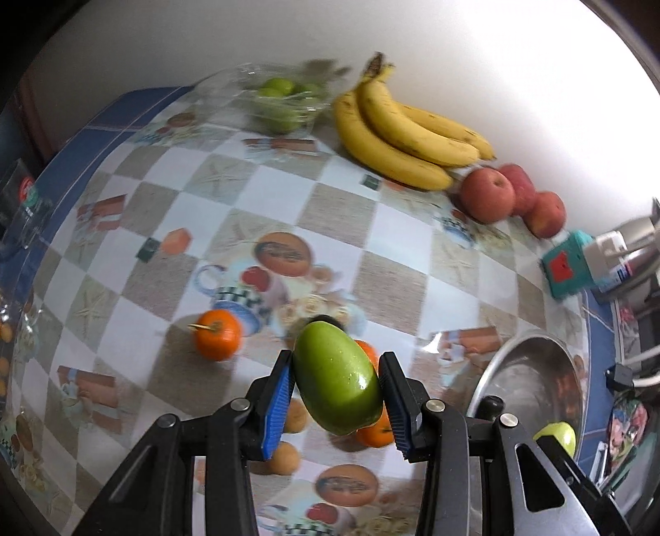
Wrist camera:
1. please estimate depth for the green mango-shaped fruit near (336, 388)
9.3 cm.
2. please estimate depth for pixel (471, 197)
25.8 cm.
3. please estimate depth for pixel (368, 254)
22.8 cm.
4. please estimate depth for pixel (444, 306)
22.4 cm.
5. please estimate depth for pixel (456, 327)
21.9 cm.
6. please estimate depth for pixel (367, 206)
24.8 cm.
